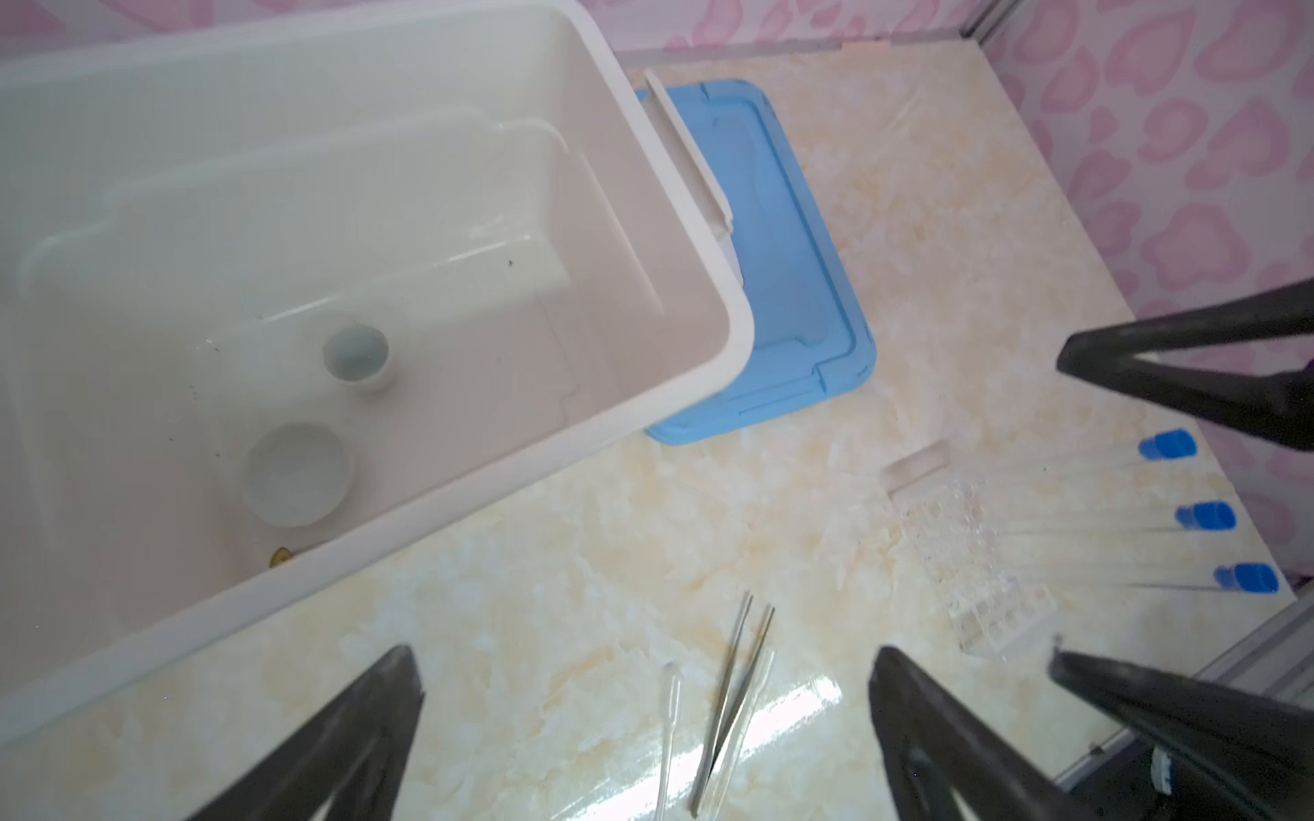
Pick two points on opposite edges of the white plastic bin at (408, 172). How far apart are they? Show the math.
Physical size ≈ 23.5 cm
Edge pixels: (141, 44), (388, 551)
Size in the image = sqrt((388 - 141)^2 + (551 - 44)^2) = 564 px
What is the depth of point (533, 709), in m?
0.311
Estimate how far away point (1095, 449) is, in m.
0.468
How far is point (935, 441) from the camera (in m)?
0.432
